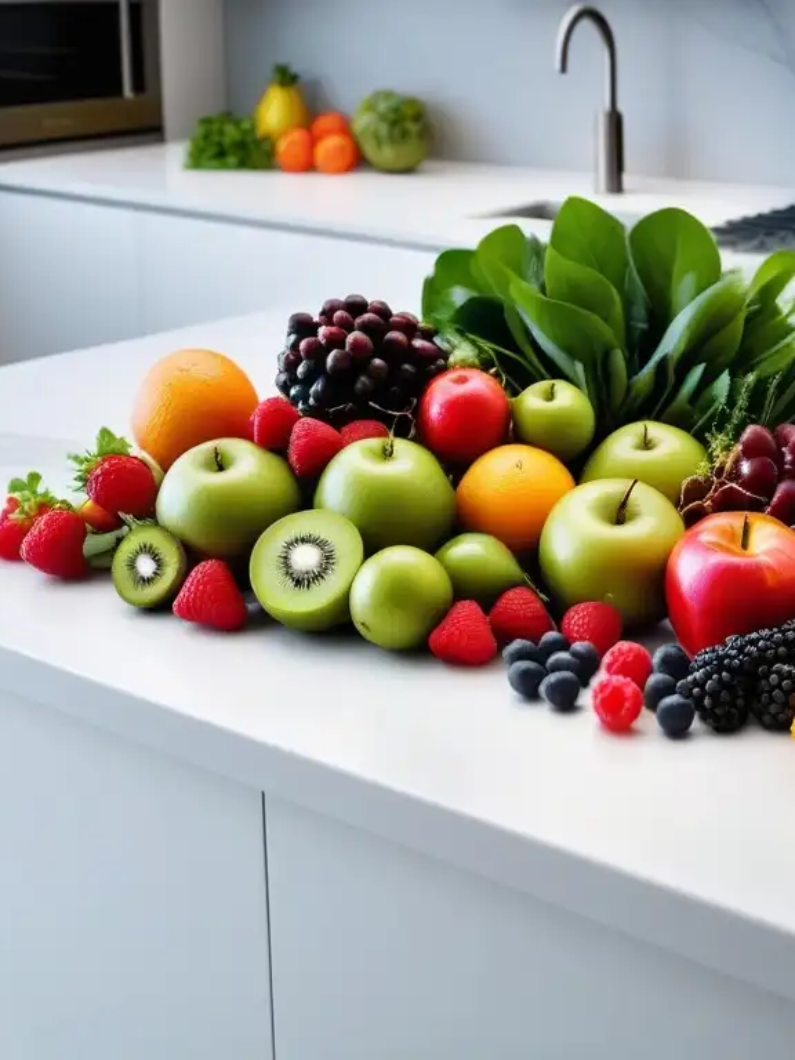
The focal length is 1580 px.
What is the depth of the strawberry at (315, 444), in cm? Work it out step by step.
Opposite edges: (334, 428), (295, 474)
Physical span ≈ 4.6 cm
Span in the image = √((334 − 295)² + (474 − 428)²) = 60 px
Depth = focal length × physical span ÷ span in the image = 1580 × 4.6 ÷ 60 = 121.1 cm
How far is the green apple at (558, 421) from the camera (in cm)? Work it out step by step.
Opposite edges: (513, 421), (595, 421)
Physical span ≈ 6.5 cm
Span in the image = 595 − 513 = 82 px
Depth = focal length × physical span ÷ span in the image = 1580 × 6.5 ÷ 82 = 125.2 cm
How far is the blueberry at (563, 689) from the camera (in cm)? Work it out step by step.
Opposite edges: (539, 689), (581, 689)
Physical span ≈ 2.7 cm
Span in the image = 581 − 539 = 42 px
Depth = focal length × physical span ÷ span in the image = 1580 × 2.7 ÷ 42 = 101.6 cm
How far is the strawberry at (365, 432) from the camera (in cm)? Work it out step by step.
Opposite edges: (341, 437), (387, 427)
Physical span ≈ 3.6 cm
Span in the image = √((387 − 341)² + (437 − 427)²) = 47 px
Depth = focal length × physical span ÷ span in the image = 1580 × 3.6 ÷ 47 = 121.0 cm
